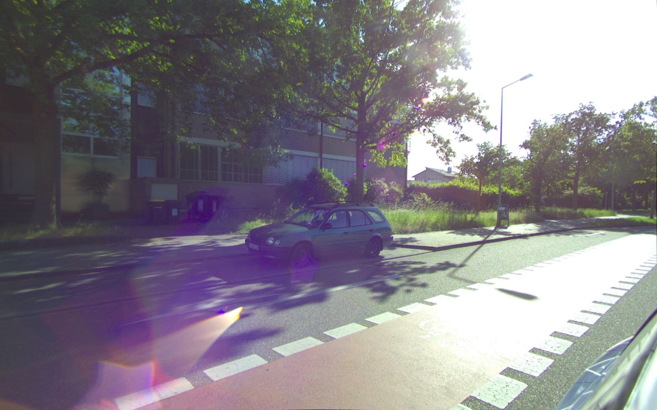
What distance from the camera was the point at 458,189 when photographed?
27.8 m

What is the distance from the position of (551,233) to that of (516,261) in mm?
9969

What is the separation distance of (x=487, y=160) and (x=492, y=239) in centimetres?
1116

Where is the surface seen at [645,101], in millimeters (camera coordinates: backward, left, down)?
(-30600, -28909, -8669)

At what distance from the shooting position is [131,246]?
28.5 feet

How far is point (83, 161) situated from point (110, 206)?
7.53 feet

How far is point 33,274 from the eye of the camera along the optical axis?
6.10 m

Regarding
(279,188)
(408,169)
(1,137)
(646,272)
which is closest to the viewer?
(646,272)

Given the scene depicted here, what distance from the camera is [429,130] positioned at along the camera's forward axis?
60.9 ft

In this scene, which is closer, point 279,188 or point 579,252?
point 579,252

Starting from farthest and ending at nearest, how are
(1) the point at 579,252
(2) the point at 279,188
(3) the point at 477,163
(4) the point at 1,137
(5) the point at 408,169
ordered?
(5) the point at 408,169 → (3) the point at 477,163 → (2) the point at 279,188 → (4) the point at 1,137 → (1) the point at 579,252

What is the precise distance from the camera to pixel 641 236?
15161 mm

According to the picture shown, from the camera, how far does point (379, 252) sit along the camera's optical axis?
9.47m

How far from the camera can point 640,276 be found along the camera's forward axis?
6.99 metres

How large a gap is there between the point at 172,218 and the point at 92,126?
6.22m

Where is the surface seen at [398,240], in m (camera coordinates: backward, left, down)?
(-11.98, -2.63, 1.33)

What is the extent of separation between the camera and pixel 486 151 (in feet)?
84.4

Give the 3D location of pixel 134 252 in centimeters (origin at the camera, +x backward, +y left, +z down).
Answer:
(-812, 453, 118)

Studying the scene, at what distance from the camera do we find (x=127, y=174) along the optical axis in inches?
670

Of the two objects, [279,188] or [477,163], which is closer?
[279,188]

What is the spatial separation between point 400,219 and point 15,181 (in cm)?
1729

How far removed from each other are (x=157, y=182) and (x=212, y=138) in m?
5.78

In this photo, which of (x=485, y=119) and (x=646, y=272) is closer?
(x=646, y=272)
